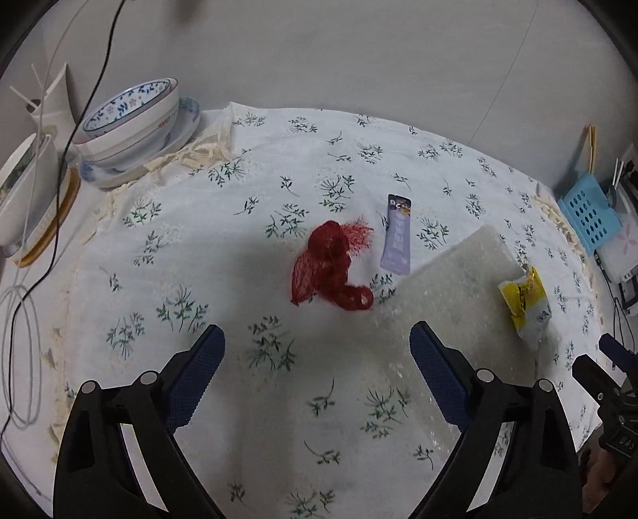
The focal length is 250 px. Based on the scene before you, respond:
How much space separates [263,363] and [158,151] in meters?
0.251

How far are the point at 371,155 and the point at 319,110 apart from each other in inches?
4.43

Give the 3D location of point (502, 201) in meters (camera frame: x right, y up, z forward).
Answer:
(0.287, 0.095, 0.291)

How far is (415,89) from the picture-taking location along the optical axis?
26.9 centimetres

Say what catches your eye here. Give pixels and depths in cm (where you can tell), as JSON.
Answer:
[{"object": "floral tablecloth", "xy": [199, 248], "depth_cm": 19.6}, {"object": "plate", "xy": [189, 124], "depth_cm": 23.7}, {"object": "red mesh net", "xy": [333, 265]}, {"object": "trivet", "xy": [49, 235]}, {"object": "purple sachet", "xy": [395, 238], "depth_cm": 21.4}]

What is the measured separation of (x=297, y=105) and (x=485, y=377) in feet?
1.227

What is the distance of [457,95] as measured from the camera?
26.1cm

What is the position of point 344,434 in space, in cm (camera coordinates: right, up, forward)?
(2.0, -12.2, 14.3)

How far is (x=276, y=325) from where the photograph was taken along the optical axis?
0.175 metres

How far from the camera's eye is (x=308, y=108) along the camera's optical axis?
12.30 inches

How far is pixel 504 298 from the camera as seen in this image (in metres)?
0.190

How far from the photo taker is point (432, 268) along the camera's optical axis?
0.215m

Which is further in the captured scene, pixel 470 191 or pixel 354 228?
pixel 470 191

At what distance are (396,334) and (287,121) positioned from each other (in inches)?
11.68

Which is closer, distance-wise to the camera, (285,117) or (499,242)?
(499,242)

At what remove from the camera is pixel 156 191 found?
0.690 feet

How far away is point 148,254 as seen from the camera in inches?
7.25
